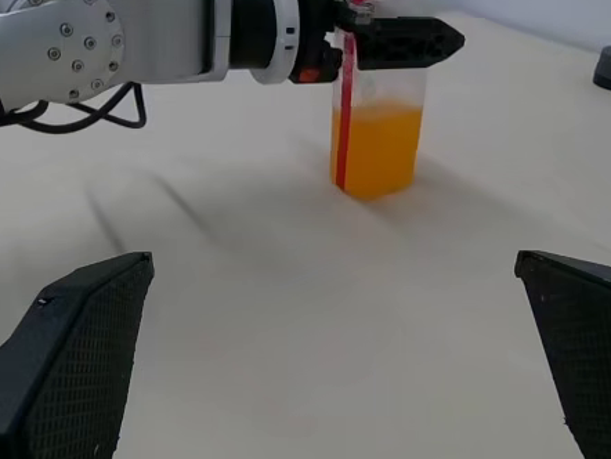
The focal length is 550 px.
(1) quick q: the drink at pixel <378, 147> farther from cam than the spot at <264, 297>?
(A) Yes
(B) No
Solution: A
